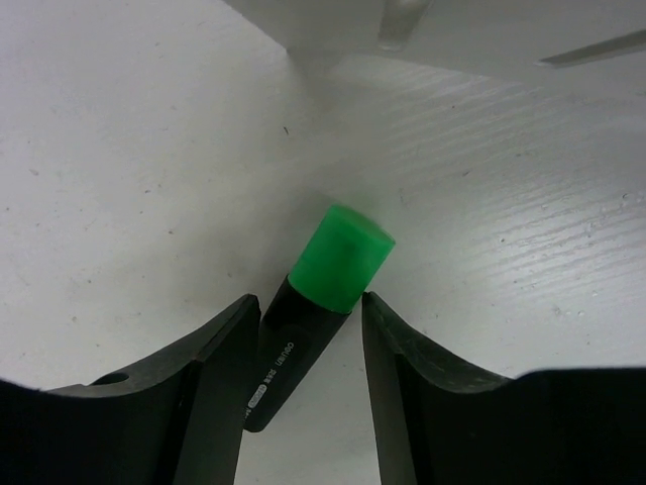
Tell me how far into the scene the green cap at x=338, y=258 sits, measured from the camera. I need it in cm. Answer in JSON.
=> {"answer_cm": 13.0}
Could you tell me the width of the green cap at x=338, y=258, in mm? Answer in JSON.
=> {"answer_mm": 25}
